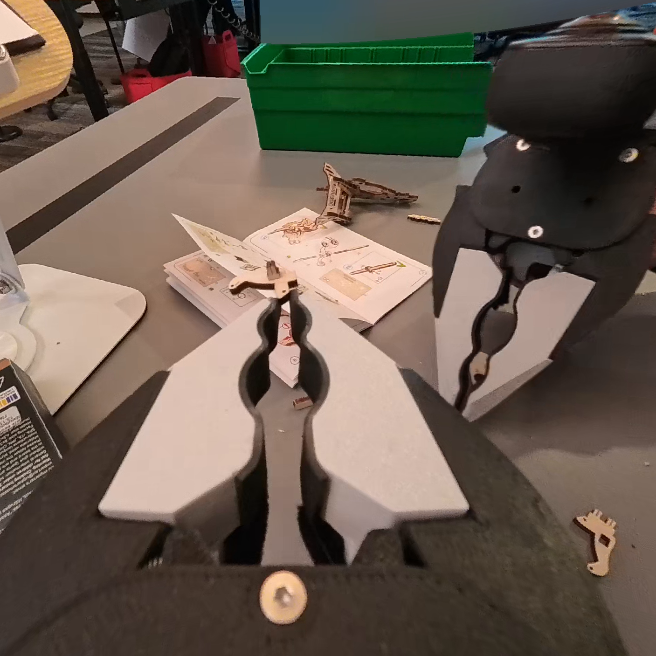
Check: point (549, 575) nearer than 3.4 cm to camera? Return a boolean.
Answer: false
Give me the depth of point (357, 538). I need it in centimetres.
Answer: approximately 7.0 cm
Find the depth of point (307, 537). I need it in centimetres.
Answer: approximately 19.1 cm
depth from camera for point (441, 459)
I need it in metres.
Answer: approximately 0.075 m
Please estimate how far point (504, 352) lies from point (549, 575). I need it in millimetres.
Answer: approximately 161 mm
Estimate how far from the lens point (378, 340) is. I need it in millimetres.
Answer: approximately 287 mm
